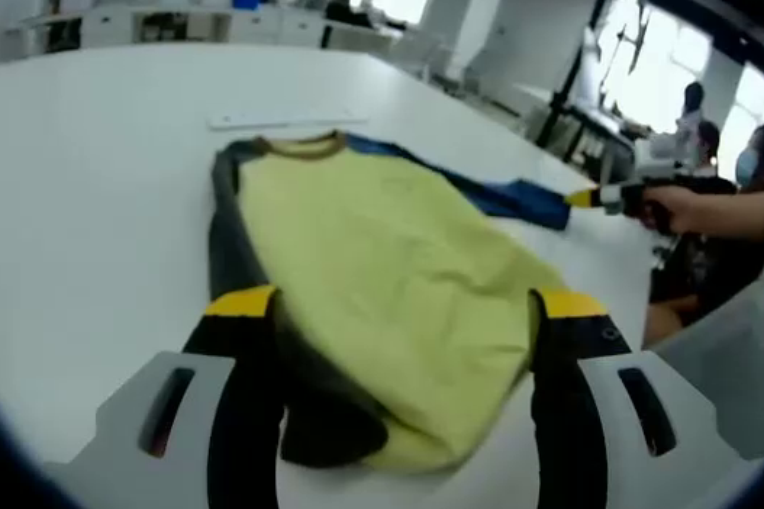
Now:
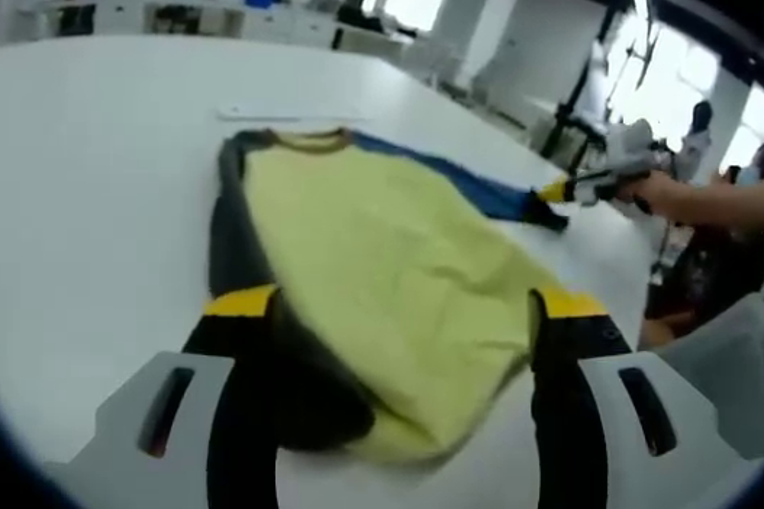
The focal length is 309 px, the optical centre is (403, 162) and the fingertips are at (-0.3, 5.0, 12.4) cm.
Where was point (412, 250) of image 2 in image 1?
[412, 253]
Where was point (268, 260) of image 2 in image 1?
[268, 274]
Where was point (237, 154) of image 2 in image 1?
[230, 165]
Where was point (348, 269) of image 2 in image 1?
[349, 278]
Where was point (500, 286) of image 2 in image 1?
[505, 287]
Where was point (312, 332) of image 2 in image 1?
[311, 343]
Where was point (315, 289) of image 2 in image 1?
[314, 297]
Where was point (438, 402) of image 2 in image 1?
[448, 411]
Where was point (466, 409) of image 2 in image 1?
[477, 416]
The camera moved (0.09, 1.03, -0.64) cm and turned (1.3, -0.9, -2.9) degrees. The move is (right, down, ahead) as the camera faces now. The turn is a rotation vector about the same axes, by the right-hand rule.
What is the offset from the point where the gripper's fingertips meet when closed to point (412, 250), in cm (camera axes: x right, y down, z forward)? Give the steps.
Same point in image 1: (412, 253)
Lens distortion: too large to triangulate
Estimated depth ≈ 28.8 cm
Right of the camera ≈ 0.9 cm
Down from the camera ≈ 8.4 cm
From the fingertips = (right, down, depth) - fingertips = (0.9, 8.4, 28.8) - (-0.3, 5.0, 12.4) = (1.2, 3.4, 16.4) cm
Between the fingers? no
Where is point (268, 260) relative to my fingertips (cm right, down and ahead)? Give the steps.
Same point in image 1: (268, 274)
Lens distortion: too large to triangulate
Estimated depth ≈ 20.3 cm
Right of the camera ≈ -9.8 cm
Down from the camera ≈ 7.1 cm
From the fingertips = (right, down, depth) - fingertips = (-9.8, 7.1, 20.3) - (-0.3, 5.0, 12.4) = (-9.5, 2.1, 7.9) cm
Between the fingers? no
